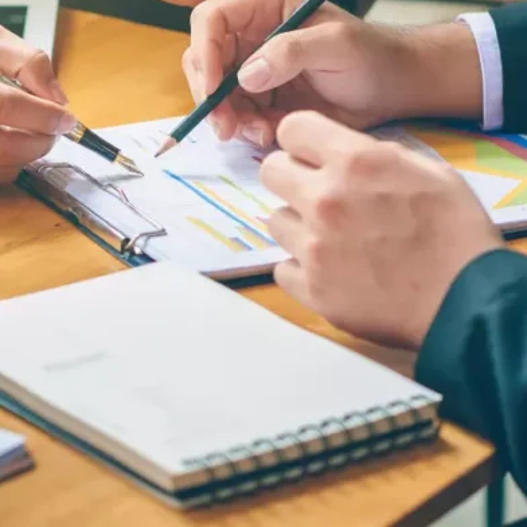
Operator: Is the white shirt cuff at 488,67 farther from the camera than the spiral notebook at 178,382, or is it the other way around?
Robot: The white shirt cuff, it's more distant.
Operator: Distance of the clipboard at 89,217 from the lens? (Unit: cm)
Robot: Depth: 101.7 cm.
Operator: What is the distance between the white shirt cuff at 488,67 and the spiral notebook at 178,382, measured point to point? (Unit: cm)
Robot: Close to 35.5 cm.
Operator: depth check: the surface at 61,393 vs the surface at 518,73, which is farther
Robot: Looks like the surface at 518,73.
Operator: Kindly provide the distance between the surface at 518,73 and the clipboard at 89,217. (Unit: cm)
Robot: About 26.1 cm, straight-line.
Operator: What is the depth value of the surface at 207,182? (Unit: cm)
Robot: Maybe 105.8 cm.
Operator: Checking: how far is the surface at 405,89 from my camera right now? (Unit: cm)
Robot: Its depth is about 113.2 cm.
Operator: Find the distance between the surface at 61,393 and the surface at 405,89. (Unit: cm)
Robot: My estimate is 35.2 cm.
